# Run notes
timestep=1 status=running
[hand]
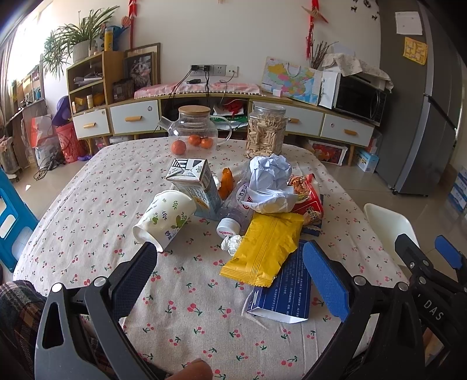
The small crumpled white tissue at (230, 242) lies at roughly twenty-four centimetres from the camera.
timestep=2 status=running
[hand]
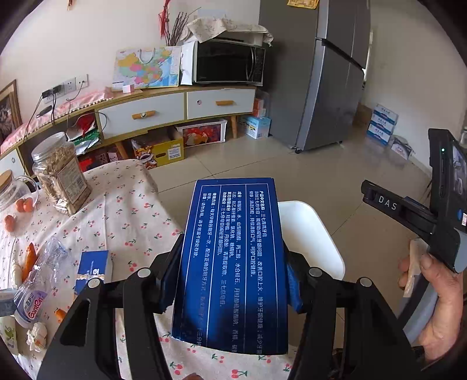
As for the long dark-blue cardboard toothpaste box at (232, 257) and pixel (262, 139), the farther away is pixel (262, 139).
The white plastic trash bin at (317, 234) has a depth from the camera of thirty-seven centimetres.
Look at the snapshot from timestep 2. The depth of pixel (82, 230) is twenty-four centimetres.
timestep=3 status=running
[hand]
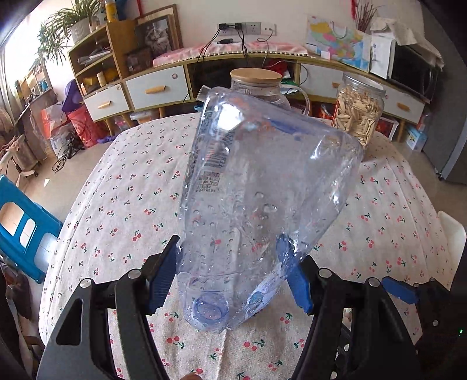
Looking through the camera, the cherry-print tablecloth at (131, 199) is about twenty-six centimetres away.
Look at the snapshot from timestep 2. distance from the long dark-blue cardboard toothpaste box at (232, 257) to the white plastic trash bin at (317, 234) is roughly thirty-five centimetres
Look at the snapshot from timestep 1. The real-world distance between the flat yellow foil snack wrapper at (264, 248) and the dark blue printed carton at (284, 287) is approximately five centimetres.
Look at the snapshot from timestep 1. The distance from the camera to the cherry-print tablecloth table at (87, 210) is twenty-nine centimetres.
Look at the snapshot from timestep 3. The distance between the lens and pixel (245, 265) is eight centimetres.
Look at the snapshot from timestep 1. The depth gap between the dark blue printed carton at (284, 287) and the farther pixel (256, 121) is twenty-five centimetres.
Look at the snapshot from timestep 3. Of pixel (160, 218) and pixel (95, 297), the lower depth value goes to pixel (95, 297).
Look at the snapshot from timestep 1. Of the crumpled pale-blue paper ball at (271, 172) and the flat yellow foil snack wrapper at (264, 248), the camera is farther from the crumpled pale-blue paper ball.
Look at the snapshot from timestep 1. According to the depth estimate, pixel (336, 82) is eighty centimetres from the camera.
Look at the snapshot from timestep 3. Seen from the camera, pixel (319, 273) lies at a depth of seven centimetres.
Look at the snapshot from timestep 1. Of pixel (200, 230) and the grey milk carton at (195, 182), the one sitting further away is pixel (200, 230).
